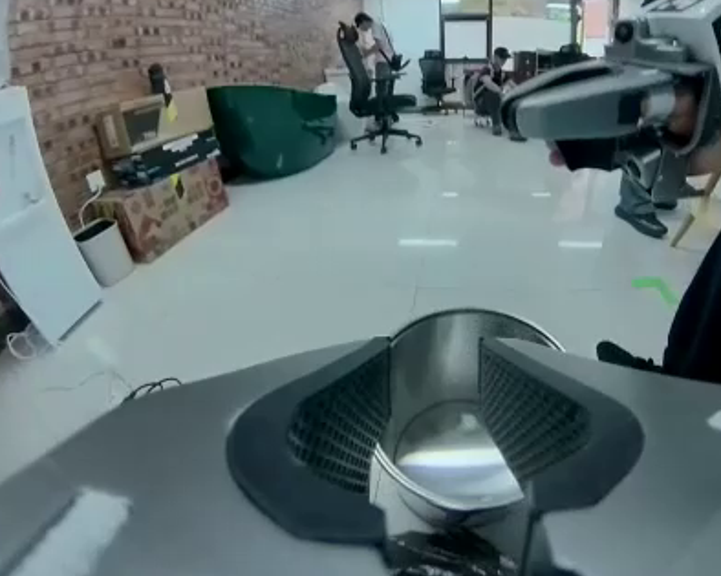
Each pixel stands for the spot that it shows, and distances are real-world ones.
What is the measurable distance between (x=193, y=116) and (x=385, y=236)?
123.7 cm

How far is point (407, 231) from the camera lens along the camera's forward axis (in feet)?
3.724

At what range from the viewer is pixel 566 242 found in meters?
0.887

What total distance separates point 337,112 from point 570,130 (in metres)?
2.689

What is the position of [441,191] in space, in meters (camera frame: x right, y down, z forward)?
(0.442, -0.529, 1.411)

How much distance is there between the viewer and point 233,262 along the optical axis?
114.4cm

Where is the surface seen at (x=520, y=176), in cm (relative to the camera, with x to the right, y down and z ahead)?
(100.1, -67.4, 143.8)

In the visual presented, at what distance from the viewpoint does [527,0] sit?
2.446 metres

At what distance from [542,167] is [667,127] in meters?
1.946

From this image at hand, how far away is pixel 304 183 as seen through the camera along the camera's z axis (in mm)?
1765

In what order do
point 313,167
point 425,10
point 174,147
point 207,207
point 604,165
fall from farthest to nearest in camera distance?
point 425,10 → point 313,167 → point 207,207 → point 174,147 → point 604,165

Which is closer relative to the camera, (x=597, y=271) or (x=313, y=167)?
(x=597, y=271)

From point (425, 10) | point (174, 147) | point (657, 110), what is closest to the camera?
point (657, 110)

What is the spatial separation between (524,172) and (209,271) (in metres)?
1.854

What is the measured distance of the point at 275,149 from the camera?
1.765 meters

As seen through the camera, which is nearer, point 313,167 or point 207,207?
point 207,207

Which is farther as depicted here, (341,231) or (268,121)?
(268,121)

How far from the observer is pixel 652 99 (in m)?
0.070

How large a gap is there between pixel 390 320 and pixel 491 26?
5.457m

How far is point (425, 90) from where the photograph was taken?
12.424ft

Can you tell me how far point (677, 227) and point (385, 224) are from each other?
57.23 inches

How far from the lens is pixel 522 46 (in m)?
3.040

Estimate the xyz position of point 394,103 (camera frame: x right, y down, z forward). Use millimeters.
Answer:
(231, -1566, 2004)
